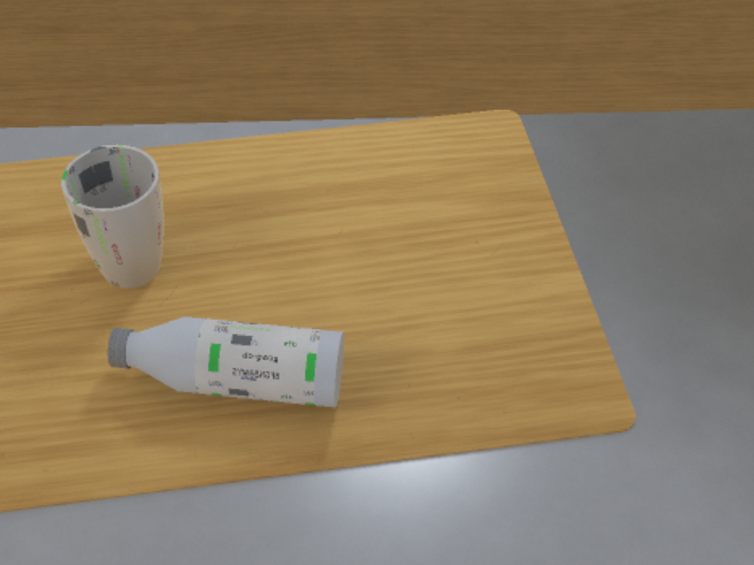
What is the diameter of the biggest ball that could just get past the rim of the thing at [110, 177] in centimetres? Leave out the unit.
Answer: 6.8
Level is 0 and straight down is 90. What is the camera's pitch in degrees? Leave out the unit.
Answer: 48
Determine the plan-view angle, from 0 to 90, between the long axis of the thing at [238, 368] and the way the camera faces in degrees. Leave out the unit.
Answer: 85
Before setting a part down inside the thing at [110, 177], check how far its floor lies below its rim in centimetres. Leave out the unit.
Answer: 9.6
